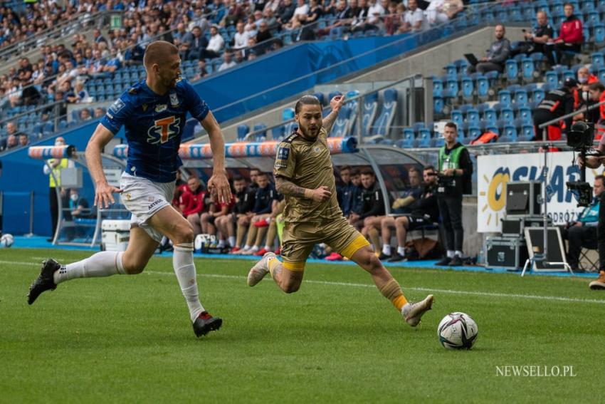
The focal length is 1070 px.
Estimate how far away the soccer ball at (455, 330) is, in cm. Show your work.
Opposite edges: (437, 330), (478, 330)
True size ≈ 29.3 cm
Apparent size = 478 - 437 = 41 px
Distance = focal length * true size / apparent size = 1070 * 29.3 / 41 = 764.7 cm
